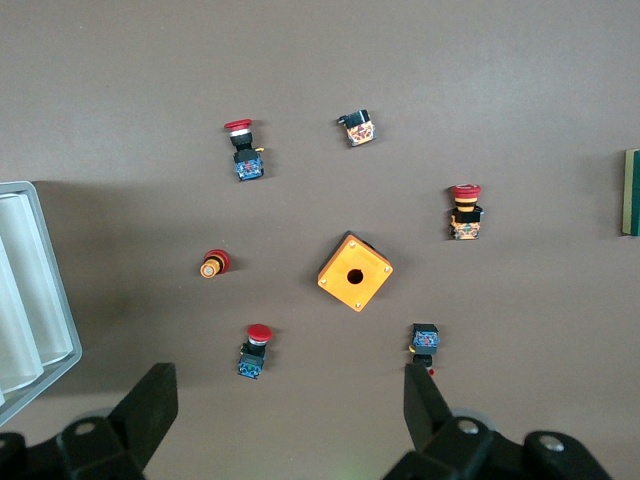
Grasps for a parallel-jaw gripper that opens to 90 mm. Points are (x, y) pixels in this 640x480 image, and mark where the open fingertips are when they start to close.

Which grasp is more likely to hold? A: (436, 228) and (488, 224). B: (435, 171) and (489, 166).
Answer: A

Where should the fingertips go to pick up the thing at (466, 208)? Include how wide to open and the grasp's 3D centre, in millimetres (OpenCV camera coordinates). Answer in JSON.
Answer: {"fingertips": [[443, 211], [485, 210]], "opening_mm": 60, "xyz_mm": [202, -47, 552]}

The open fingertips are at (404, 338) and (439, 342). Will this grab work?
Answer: Yes

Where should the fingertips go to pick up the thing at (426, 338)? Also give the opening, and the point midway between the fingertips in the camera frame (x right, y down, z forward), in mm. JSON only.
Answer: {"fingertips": [[418, 363], [428, 317]], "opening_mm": 80, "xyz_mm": [156, 150, 602]}

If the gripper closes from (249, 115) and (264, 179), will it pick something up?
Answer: Yes

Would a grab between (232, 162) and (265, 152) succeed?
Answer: Yes

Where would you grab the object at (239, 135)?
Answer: [[228, 154], [265, 145]]

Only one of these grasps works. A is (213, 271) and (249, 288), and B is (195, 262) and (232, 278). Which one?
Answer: B

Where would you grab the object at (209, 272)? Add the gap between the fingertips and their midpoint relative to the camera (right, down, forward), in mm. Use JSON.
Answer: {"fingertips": [[212, 281], [218, 244]], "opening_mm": 57, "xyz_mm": [-157, 28, 566]}

